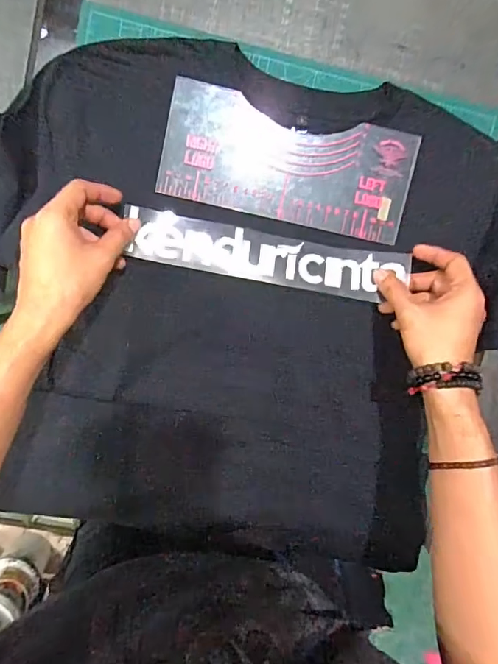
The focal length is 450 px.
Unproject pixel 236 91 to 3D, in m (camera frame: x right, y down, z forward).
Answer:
(-0.012, -0.245, 0.453)

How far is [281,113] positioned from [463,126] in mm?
200

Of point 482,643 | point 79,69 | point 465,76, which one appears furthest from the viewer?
point 465,76

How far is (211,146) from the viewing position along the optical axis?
45.4 cm

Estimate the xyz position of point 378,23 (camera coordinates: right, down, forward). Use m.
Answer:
(0.134, -0.321, 0.463)

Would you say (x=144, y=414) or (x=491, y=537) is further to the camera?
(x=144, y=414)

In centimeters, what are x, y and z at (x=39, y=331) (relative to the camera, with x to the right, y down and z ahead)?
(-16.6, 0.0, 35.3)

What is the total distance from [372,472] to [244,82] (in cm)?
43.5

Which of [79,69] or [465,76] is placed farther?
[465,76]

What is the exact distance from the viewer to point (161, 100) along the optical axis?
17.38 inches

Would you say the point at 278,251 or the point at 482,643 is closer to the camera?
the point at 482,643

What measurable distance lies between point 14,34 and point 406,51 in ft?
1.307

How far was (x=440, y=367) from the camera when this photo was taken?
1.295 ft

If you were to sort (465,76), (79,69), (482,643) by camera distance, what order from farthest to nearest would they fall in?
(465,76) → (79,69) → (482,643)

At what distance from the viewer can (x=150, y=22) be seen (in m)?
0.436

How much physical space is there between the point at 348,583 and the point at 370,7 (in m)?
0.587

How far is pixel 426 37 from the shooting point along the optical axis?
0.472m

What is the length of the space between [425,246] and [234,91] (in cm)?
25.0

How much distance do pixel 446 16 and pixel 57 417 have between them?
1.927ft

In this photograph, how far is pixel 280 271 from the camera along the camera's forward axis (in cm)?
47.1

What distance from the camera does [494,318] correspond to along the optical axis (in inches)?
20.55

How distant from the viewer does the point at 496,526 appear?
0.364m

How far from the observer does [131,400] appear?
486mm
